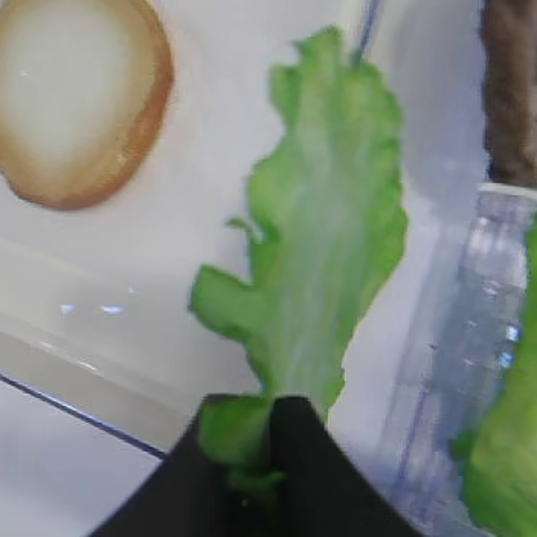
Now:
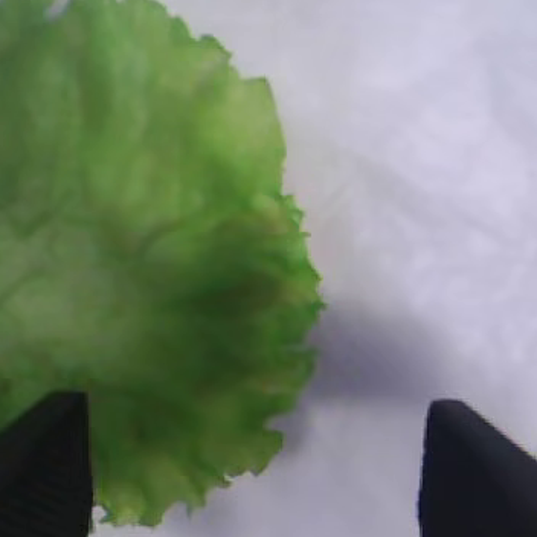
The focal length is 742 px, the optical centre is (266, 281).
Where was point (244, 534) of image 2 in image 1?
[181, 223]
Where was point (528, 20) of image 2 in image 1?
out of view
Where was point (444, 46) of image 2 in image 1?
out of view
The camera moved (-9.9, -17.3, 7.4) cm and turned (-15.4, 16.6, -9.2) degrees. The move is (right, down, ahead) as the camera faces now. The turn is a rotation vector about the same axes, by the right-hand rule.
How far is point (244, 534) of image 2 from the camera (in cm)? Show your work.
Same point in image 1: (181, 223)
Lens distortion: small
Without the rotation = (181, 223) rotated by (15.4, -16.6, 9.2) degrees = (-35, -36)
Disparity in y = -36 − 534 = -570 px
Pixels from centre = -36 − 281 = -317 px
Depth = (focal length × move down − pixels from centre × move ahead) ÷ disparity = (742 × (-17.3) − (-317) × 7.4) ÷ (-570) = (-12836.6 − (-2345.8)) ÷ (-570) = -10490.8 ÷ (-570) = 18.4 cm
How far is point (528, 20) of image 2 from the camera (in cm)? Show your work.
Same point in image 1: out of view, so can't triangulate
Depth by eye ≈ 15.4 cm
